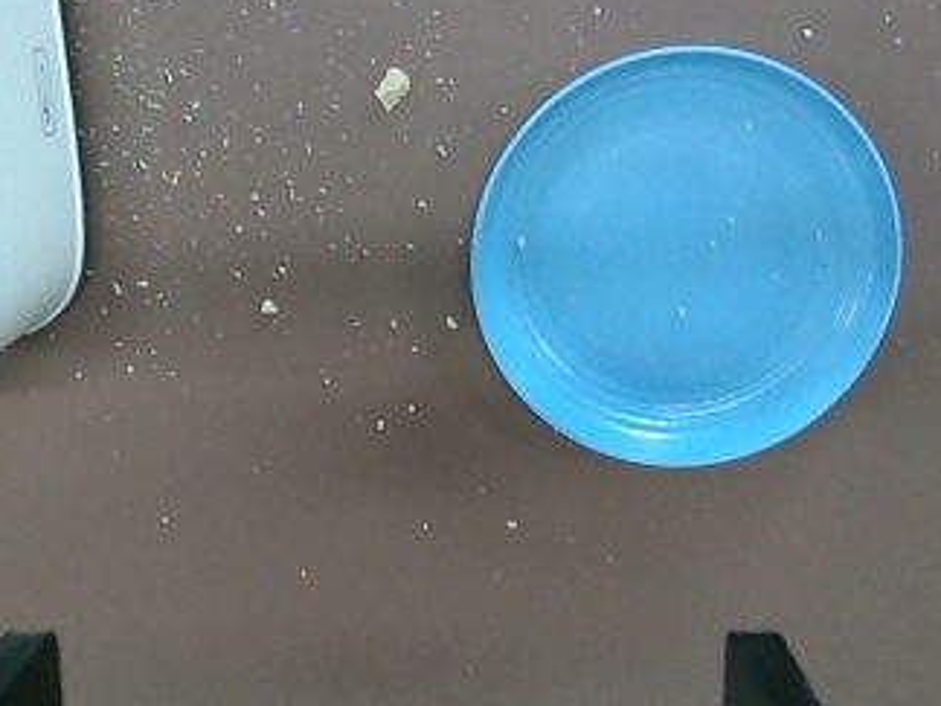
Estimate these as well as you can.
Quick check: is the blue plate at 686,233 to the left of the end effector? Nope
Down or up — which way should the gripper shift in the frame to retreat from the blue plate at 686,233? down
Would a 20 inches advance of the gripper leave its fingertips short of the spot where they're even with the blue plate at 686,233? Nope
